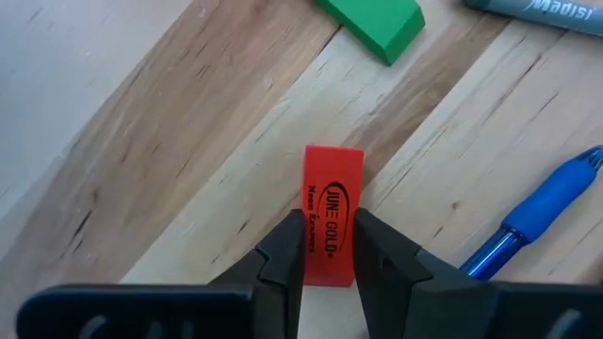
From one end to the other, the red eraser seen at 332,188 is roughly 4.5 centimeters.
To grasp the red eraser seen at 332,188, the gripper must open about 1.6 centimeters.
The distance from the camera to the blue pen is 9.9 centimeters.
